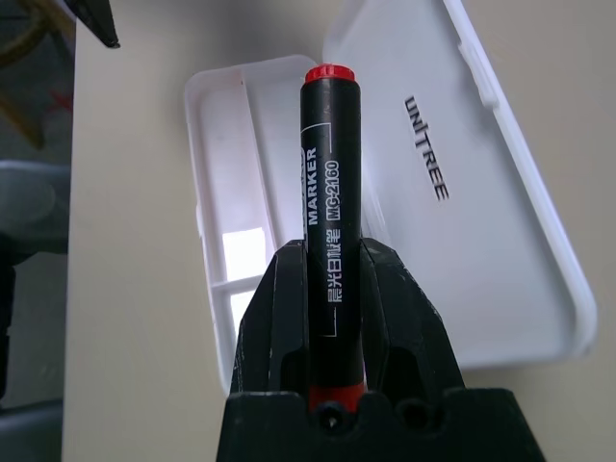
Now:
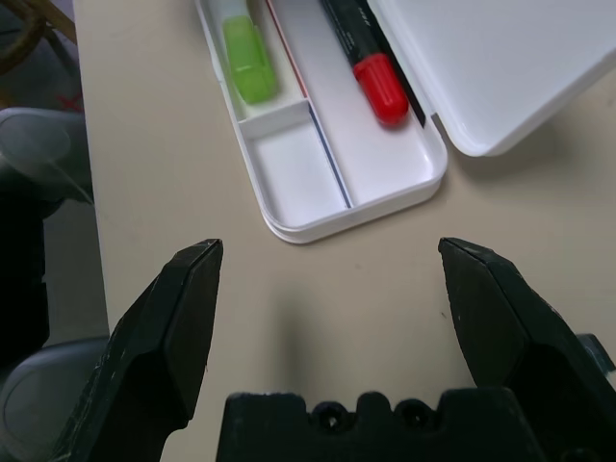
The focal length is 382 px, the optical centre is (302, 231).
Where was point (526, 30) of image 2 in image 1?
[466, 289]
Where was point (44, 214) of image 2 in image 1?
[16, 261]
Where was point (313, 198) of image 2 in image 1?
hidden
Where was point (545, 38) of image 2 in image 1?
[478, 306]
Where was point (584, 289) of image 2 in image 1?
out of view
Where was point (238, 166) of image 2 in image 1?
[206, 319]
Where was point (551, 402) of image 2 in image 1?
on the gripper
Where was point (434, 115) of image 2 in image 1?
hidden
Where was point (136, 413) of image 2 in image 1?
on the gripper
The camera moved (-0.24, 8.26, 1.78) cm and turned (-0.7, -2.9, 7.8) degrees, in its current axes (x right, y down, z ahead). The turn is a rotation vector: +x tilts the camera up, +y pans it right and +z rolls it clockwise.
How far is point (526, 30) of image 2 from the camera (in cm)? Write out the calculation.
Match in image 1: (466, 289)
Lens distortion: small
Corrected for the turn = (466, 289) rotated by (0.7, 2.9, -7.8) degrees = (495, 261)
Shift in y = 261 - 30 = 231 px
Pixels from centre = 261 - 231 = 30 px
Depth = (focal length × move down - pixels from centre × move ahead) / shift = (382 × 8.26 - 30 × 1.78) / 231 = (3155.32 - 53.4) / 231 = 3101.92 / 231 = 13.4 cm
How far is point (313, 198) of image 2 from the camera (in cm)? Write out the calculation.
Match in image 1: hidden, so can't triangulate
Estimated depth ≈ 17.4 cm
